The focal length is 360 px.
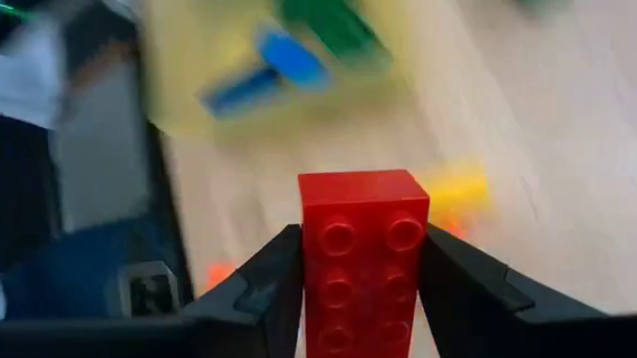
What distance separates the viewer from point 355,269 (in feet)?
0.30

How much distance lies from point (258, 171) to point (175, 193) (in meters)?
0.10

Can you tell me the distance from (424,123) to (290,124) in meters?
0.10

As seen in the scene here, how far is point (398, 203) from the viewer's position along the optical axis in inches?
3.39

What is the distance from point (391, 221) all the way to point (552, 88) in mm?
182

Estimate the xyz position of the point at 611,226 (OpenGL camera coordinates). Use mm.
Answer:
(156, -26, -187)

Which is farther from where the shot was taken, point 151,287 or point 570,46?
point 151,287

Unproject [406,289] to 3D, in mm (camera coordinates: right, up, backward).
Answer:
(23, -29, -94)

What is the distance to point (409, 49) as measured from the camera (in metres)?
0.25

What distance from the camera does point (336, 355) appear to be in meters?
0.10

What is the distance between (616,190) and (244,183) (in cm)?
25.1

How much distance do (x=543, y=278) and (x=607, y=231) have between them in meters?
0.04

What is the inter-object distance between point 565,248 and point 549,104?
83mm

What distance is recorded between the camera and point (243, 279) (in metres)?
0.07

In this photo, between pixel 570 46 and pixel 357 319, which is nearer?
pixel 357 319

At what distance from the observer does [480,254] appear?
8.0 centimetres

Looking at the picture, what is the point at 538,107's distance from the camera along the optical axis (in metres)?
0.21

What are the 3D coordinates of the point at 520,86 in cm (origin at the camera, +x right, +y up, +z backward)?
(12.3, 5.6, -21.7)

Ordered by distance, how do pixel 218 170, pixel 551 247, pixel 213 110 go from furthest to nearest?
pixel 218 170, pixel 213 110, pixel 551 247

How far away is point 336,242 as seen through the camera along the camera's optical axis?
0.09 meters

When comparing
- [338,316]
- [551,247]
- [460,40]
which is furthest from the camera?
[460,40]

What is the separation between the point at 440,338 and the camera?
86mm
